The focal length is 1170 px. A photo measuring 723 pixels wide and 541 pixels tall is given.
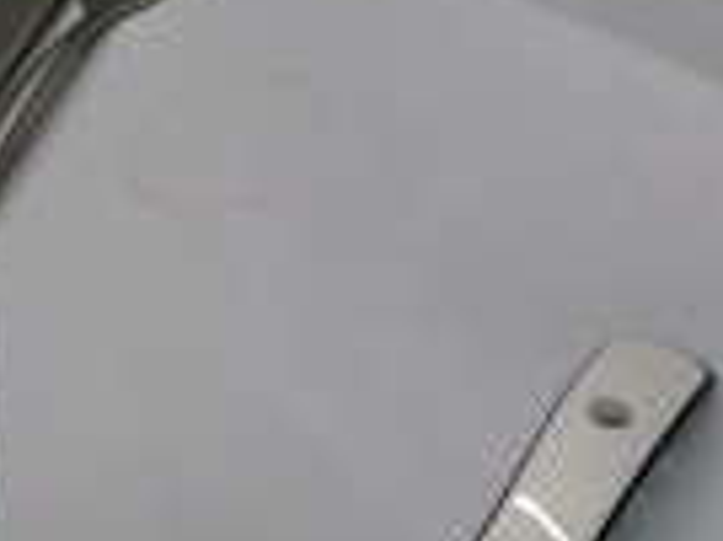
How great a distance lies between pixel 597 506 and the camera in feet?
0.496

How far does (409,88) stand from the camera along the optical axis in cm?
22.3

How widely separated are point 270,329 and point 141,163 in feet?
0.172

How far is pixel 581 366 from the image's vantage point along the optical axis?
176mm

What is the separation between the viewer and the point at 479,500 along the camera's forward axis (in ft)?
0.541

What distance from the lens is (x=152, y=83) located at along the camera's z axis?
0.240 m

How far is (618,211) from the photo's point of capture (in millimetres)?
193

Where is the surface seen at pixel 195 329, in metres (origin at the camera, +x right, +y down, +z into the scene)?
(-0.027, 0.010, 0.196)

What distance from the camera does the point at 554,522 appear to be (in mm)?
151

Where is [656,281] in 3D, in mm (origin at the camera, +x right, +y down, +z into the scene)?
(47, 2, 183)

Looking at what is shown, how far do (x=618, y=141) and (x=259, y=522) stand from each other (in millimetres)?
91

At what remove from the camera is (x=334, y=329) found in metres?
0.190

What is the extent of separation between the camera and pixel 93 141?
23.2cm

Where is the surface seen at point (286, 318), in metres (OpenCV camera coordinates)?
(-0.012, 0.008, 0.194)

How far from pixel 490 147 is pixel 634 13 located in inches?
1.72
